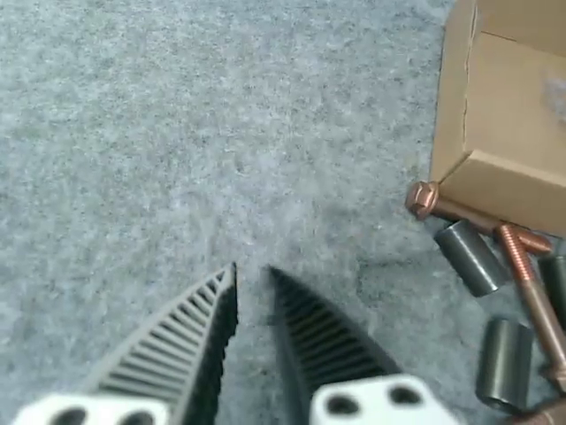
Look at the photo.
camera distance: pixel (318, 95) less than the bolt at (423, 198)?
no

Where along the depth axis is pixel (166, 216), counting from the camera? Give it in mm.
~182 millimetres

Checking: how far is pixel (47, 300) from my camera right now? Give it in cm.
~16.1 centimetres

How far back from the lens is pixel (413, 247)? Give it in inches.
~7.5 inches

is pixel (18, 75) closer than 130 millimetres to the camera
no

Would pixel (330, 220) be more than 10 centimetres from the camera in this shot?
yes

